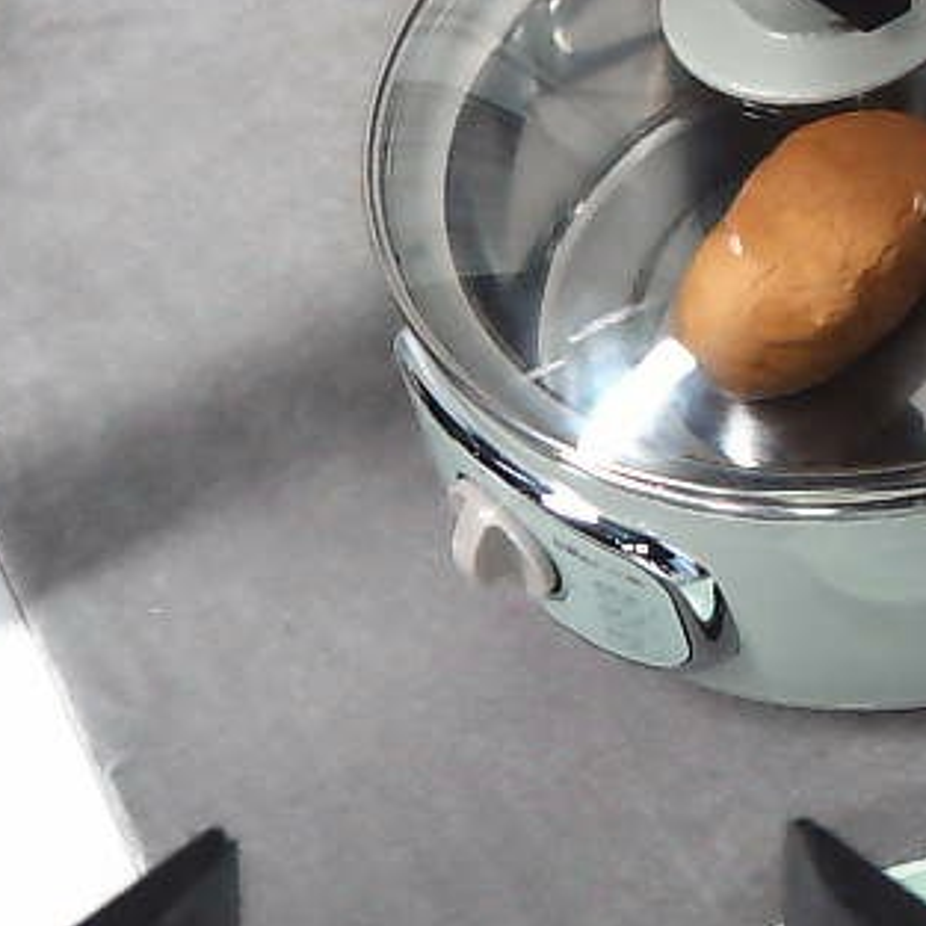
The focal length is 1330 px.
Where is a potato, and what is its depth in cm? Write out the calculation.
Location: (820, 249)
Edge pixels: (745, 177), (896, 328)
Span in the image = sqrt((896 - 745)**2 + (328 - 177)**2) = 214 px
Real span ~ 5.9 cm
Distance from the camera = focal length * real span / span in the image = 1330 * 5.9 / 214 = 36.7 cm
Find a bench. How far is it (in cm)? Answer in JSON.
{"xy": [217, 374], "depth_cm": 51.7}
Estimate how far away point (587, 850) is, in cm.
39.8
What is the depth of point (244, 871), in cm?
42.3
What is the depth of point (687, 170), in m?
0.445
